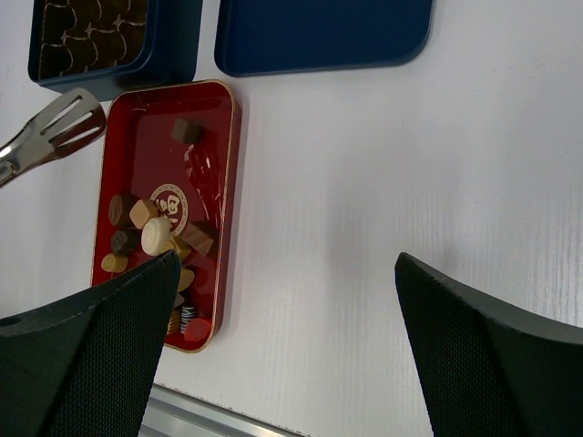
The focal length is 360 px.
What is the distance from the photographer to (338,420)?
10.36 inches

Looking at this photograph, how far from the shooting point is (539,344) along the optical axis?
2.50 inches

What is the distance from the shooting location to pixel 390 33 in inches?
10.17

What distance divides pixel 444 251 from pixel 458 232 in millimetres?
16

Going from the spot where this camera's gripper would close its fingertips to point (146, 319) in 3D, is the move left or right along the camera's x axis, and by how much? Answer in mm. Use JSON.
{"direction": "left", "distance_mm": 45}

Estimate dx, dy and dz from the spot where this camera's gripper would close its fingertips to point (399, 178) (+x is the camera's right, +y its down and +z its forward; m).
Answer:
(0.078, -0.046, 0.103)

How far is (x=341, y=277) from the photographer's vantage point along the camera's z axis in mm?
268

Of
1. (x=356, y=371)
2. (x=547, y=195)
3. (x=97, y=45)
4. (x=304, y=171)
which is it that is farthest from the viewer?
(x=97, y=45)

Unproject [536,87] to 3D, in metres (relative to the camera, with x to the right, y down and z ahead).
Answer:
(0.150, -0.080, 0.217)

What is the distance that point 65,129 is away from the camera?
23.4 centimetres

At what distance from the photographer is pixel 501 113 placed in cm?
22.5

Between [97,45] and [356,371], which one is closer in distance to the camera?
[356,371]

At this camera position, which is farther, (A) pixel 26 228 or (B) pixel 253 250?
(A) pixel 26 228

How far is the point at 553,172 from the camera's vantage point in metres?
0.21

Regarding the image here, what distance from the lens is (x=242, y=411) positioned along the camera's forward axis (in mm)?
301

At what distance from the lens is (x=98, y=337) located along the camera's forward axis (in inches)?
3.48

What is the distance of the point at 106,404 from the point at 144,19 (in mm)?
337

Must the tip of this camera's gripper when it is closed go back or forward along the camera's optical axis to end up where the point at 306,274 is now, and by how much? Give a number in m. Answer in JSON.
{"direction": "forward", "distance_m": 0.132}

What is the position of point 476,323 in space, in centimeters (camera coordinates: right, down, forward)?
(4.4, 2.5, 8.5)

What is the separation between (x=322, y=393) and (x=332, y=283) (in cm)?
8.4

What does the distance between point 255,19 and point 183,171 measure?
0.15m

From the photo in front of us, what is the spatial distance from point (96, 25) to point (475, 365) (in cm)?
42.4

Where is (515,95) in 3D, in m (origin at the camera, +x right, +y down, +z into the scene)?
(0.140, -0.077, 0.222)

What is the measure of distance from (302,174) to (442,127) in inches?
4.22

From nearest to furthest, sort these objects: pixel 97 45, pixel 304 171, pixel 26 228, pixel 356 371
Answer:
1. pixel 356 371
2. pixel 304 171
3. pixel 97 45
4. pixel 26 228

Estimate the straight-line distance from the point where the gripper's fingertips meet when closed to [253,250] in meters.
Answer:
0.16

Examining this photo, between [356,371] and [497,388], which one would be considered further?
[356,371]
